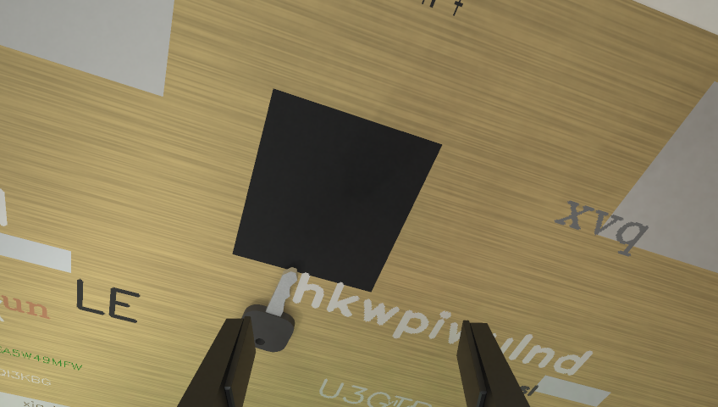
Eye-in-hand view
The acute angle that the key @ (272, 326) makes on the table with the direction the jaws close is 67 deg.
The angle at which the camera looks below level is 57 deg.
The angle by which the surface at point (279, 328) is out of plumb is 90 deg.
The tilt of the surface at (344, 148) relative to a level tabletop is 0 deg.
